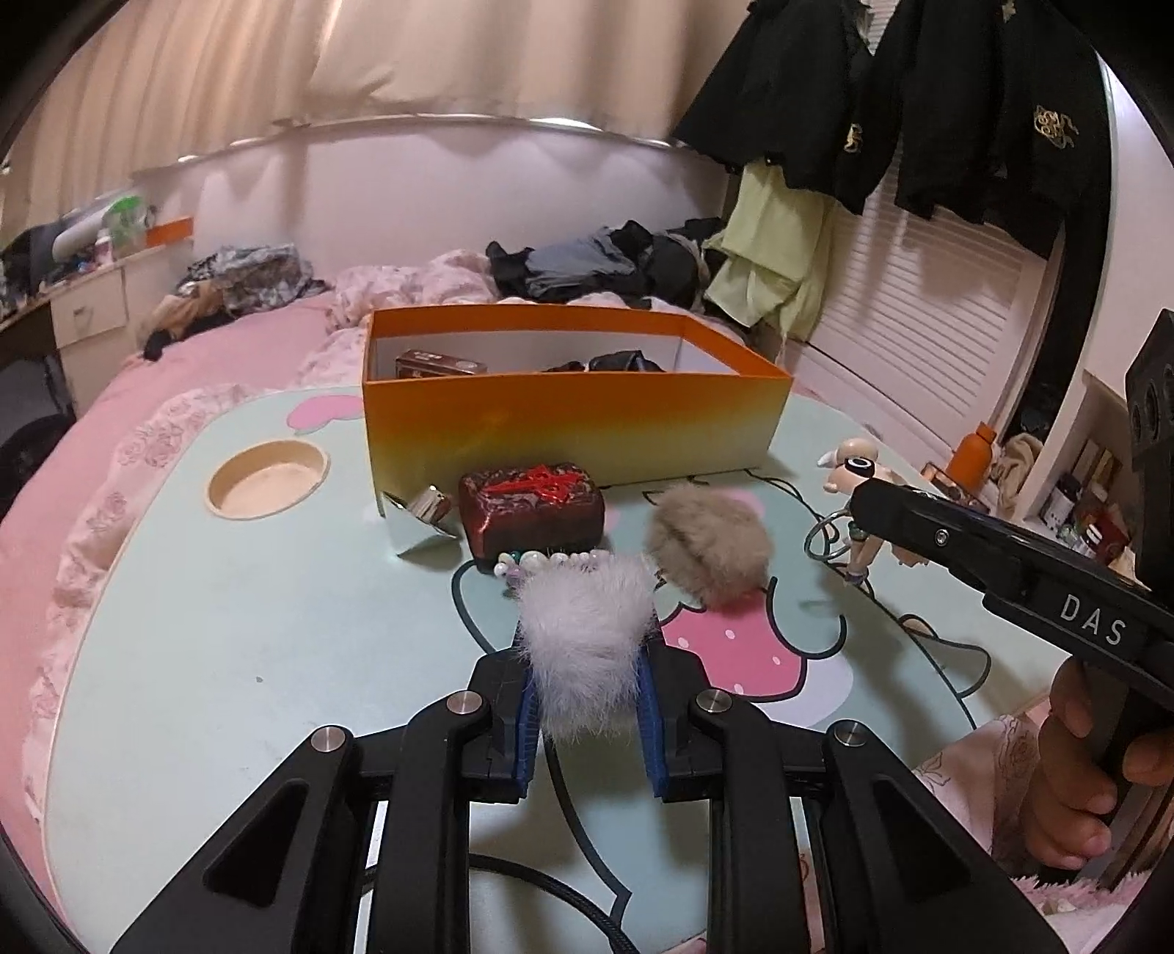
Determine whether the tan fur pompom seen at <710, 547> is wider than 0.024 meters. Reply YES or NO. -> YES
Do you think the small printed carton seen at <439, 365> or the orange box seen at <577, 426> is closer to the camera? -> the orange box
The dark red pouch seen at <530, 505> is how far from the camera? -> 17.7 centimeters
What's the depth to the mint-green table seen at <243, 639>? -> 12.8 centimeters
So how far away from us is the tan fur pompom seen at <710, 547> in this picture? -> 17.2 centimeters
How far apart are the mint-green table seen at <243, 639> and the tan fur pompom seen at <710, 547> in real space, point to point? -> 18.6 centimeters
